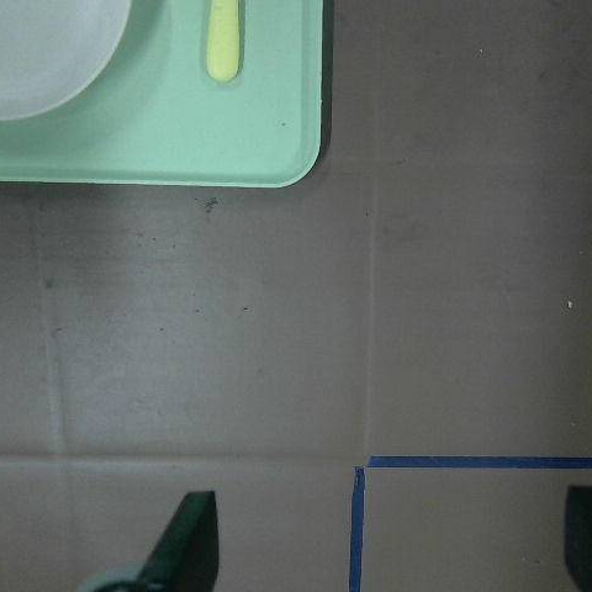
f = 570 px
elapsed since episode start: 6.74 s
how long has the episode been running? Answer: The episode has been running for 6.74 s.
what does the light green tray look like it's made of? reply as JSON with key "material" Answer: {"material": "plastic"}
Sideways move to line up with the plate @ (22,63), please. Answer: left by 239 mm
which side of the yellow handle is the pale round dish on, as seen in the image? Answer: to the left of it
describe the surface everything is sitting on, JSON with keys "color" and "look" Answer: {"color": "grayish brown", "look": "flat with crease lines and small specks"}
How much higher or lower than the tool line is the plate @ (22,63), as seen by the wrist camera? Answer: up by 193 mm
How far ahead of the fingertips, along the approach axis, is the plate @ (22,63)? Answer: 262 mm
